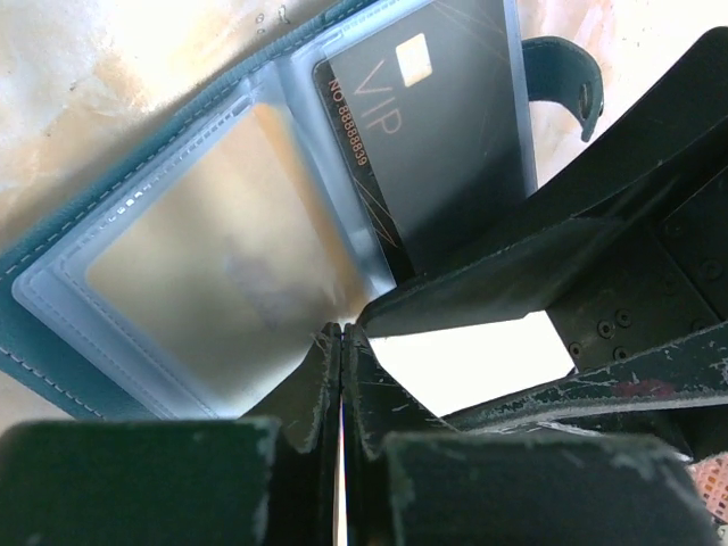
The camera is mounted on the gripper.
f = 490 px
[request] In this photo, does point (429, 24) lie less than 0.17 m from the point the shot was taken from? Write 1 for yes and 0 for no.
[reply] 1
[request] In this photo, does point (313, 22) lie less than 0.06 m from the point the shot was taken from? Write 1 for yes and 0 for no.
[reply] 0
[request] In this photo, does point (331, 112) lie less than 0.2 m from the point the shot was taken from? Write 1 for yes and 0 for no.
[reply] 1
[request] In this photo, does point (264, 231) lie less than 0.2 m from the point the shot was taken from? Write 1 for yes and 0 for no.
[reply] 1
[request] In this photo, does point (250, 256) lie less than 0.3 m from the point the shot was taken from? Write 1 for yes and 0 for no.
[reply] 1
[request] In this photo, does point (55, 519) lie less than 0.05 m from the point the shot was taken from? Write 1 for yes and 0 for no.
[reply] 1
